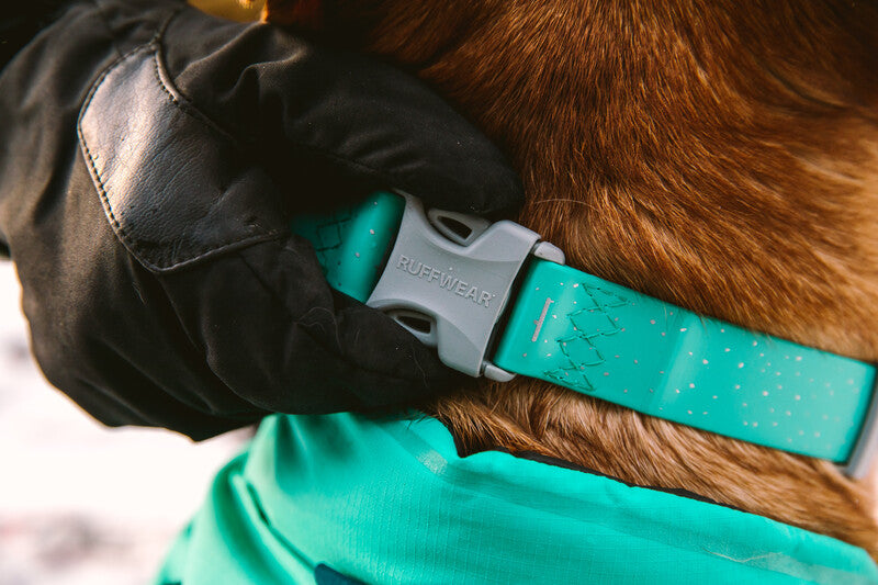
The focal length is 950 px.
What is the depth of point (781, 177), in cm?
21.6
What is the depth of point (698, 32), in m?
0.210
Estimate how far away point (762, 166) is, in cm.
21.6
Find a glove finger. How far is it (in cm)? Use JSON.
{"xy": [335, 116], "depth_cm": 21.9}
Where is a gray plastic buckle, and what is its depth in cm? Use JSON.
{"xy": [454, 282], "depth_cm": 21.9}
